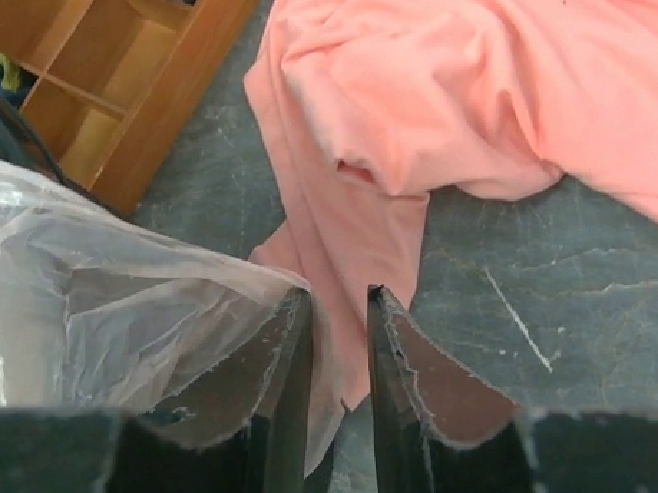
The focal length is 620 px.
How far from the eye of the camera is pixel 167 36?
47.4cm

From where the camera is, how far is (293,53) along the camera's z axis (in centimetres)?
39.5

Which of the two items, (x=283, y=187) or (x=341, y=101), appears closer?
(x=341, y=101)

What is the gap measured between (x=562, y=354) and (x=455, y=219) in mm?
100

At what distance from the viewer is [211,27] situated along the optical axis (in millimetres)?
430

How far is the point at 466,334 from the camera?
36.0cm

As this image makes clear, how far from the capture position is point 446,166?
339 mm

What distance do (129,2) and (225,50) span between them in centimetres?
8.5

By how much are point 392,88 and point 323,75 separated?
0.151 feet

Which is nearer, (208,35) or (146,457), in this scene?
(146,457)

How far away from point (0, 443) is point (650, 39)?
403 mm

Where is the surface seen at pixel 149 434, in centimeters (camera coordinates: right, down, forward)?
(-1.1, 1.2, 3.9)

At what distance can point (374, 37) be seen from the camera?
38.0 centimetres

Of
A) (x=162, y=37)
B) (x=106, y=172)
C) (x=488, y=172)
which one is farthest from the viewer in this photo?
(x=162, y=37)

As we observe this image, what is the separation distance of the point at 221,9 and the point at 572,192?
0.877ft

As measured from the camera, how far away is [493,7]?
387mm

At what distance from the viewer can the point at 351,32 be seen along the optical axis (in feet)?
1.289

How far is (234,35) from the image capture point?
1.493ft

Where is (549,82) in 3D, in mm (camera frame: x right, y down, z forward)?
(131, -97, 360)

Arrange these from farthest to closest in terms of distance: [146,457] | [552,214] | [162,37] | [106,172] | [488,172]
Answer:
1. [162,37]
2. [106,172]
3. [552,214]
4. [488,172]
5. [146,457]

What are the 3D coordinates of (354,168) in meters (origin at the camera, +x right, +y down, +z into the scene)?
(0.015, -0.043, 0.341)

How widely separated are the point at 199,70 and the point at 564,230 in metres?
0.270

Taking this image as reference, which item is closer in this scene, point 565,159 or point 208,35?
point 565,159
